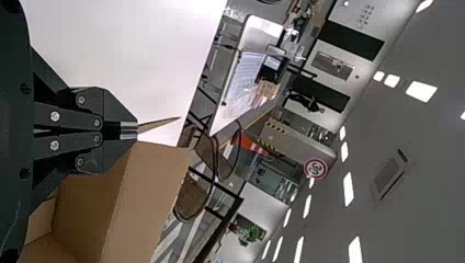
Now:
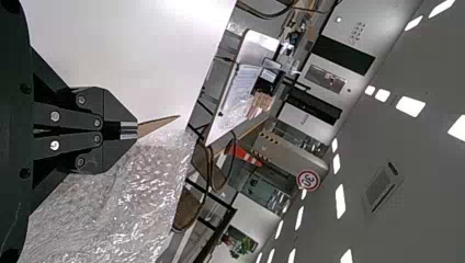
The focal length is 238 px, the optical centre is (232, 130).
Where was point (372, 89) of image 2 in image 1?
[381, 75]
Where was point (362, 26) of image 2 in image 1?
[371, 9]
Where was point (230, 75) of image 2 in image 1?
[233, 63]
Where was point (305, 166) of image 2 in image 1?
[312, 154]
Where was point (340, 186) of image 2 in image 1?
[348, 174]
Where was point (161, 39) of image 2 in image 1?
[154, 26]
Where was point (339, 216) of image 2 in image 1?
[347, 203]
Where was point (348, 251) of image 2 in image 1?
[356, 238]
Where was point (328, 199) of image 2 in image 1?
[336, 187]
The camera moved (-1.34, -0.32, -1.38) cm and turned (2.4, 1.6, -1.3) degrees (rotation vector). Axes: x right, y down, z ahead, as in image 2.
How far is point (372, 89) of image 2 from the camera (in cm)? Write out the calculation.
Match in image 1: (381, 75)
Lens distortion: small
Without the rotation = (381, 75) rotated by (-2.4, -1.6, 1.3) degrees = (372, 89)
Disparity in x = 372 - 372 = 0 px, too small to triangulate
Depth by eye: about 809.2 cm
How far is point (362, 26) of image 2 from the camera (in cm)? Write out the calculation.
Match in image 1: (371, 9)
Lens distortion: small
Without the rotation = (371, 9) rotated by (-2.4, -1.6, 1.3) degrees = (362, 26)
Disparity in x = 362 - 362 = 0 px, too small to triangulate
Depth by eye: about 875.3 cm
